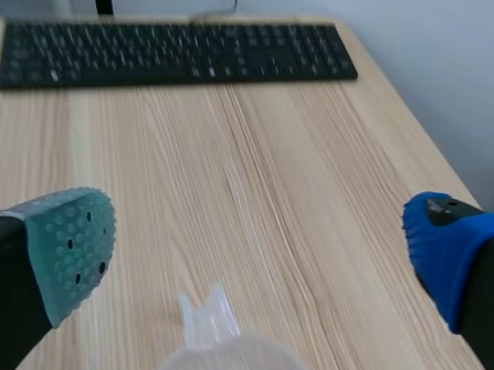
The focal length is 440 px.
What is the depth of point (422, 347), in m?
0.349
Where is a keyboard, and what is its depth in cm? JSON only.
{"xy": [172, 50], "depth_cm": 51.9}
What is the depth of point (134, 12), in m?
0.804
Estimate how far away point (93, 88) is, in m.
0.473
